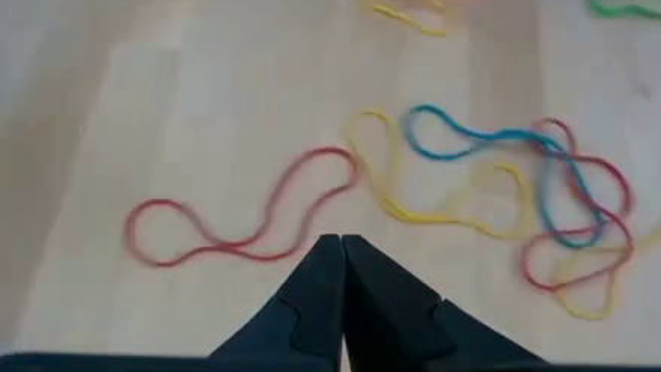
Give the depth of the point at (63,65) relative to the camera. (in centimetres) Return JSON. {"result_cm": 29.4}
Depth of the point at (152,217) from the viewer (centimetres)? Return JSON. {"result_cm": 26.4}
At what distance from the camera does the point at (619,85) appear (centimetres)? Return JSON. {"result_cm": 33.2}
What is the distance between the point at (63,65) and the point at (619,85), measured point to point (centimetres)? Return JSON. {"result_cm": 35.9}
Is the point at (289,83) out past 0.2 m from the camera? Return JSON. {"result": true}
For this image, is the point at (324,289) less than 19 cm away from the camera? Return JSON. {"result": true}
